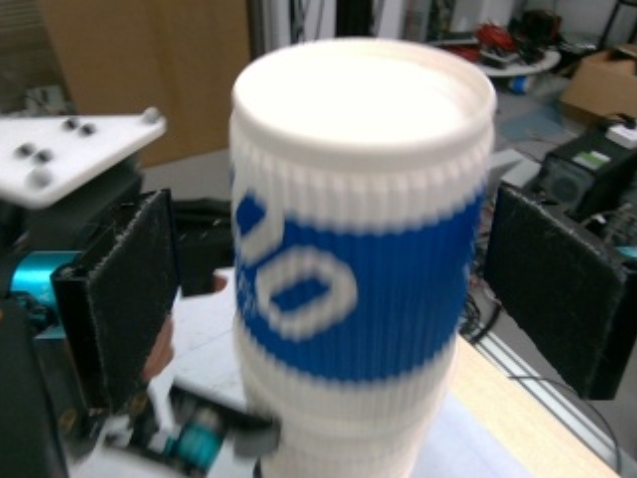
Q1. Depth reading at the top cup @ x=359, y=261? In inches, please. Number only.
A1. 4.0

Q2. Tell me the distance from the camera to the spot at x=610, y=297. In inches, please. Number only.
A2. 2.7

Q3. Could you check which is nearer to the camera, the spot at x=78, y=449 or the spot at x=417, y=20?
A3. spot at x=78, y=449

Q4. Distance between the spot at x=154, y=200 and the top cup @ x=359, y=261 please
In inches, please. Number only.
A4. 1.9

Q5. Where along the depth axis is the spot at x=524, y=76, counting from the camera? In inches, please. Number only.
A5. 100.3

